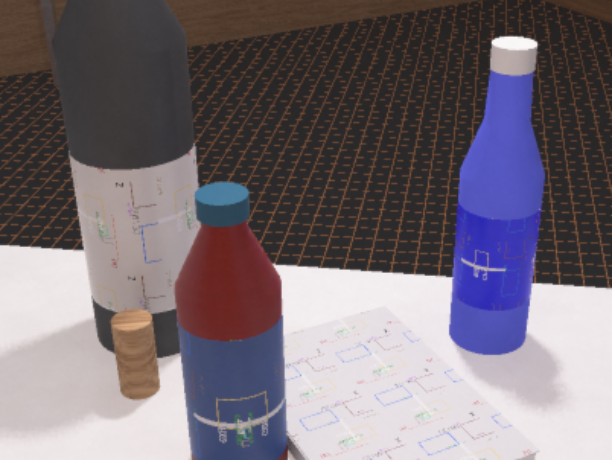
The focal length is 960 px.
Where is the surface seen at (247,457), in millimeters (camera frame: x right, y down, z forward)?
(-36, 140, 586)

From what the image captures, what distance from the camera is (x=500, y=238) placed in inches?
26.71

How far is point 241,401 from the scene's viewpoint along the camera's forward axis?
56.5cm

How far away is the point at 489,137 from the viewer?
0.662 m

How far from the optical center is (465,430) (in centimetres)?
62.5

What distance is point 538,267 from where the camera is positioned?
95.32 inches

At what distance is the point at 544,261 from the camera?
8.033ft

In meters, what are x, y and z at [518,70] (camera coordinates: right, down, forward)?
(0.140, -0.105, 0.638)

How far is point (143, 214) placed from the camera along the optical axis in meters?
0.675

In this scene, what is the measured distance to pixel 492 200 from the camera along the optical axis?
66.7 centimetres

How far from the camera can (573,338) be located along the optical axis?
742 mm
